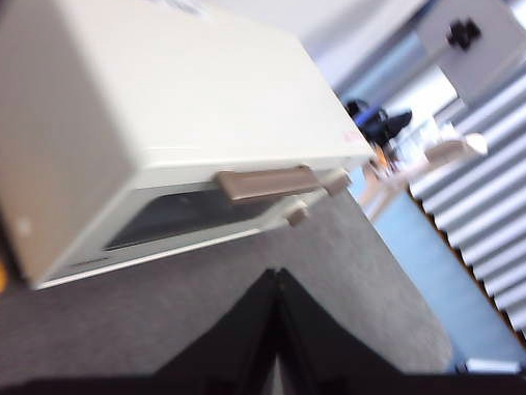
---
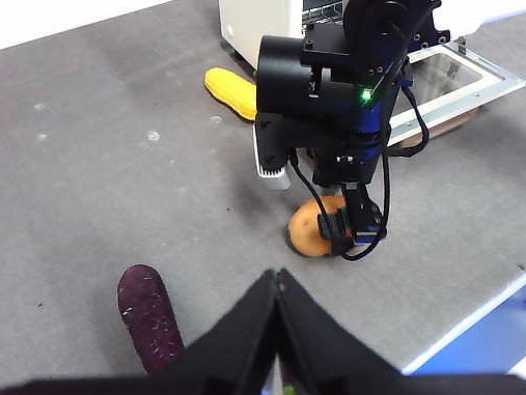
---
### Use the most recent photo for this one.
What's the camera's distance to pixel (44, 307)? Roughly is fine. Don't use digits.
forty-eight centimetres

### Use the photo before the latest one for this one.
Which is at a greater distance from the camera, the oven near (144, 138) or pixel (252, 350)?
the oven near (144, 138)

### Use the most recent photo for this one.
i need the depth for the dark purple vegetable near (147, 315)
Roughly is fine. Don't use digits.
forty-three centimetres

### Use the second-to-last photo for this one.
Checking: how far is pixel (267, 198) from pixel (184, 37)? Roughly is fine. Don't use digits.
seventeen centimetres

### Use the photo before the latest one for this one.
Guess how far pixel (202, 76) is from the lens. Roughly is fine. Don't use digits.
forty-one centimetres

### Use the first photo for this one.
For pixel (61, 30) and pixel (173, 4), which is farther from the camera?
pixel (173, 4)

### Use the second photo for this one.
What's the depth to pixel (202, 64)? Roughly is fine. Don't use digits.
seventy-six centimetres

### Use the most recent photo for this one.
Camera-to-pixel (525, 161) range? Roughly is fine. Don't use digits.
sixty centimetres

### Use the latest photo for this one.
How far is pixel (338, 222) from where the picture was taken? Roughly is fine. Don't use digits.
forty-six centimetres

